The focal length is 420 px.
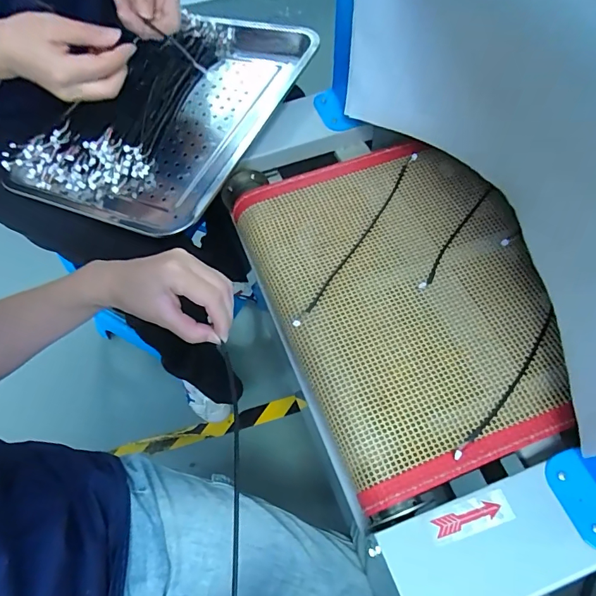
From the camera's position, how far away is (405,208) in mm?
527

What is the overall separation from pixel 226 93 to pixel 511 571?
2.109ft

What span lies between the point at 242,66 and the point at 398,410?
1.800 ft

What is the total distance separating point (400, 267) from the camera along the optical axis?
1.555 feet

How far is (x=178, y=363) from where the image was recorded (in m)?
0.77

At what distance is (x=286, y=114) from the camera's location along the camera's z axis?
1.969 feet

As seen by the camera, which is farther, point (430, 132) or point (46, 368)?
point (46, 368)

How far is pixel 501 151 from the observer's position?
17.57 inches

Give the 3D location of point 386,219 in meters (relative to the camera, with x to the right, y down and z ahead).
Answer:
(0.104, -0.088, 0.516)

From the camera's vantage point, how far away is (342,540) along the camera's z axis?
1.621ft

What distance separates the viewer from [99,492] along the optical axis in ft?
1.28

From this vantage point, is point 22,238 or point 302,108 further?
point 22,238

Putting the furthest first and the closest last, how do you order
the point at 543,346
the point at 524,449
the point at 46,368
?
1. the point at 46,368
2. the point at 543,346
3. the point at 524,449

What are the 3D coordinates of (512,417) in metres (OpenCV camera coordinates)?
(0.200, 0.113, 0.383)

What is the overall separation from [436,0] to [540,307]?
0.30 meters

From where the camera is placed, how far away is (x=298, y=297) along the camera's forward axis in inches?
18.19

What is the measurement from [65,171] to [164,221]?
153 millimetres

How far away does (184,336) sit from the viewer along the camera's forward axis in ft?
1.13

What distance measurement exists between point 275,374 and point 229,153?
620 mm

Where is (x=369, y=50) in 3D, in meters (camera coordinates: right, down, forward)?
(0.082, -0.279, 0.533)

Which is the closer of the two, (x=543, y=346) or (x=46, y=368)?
(x=543, y=346)

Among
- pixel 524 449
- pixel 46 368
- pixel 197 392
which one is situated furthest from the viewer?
pixel 46 368
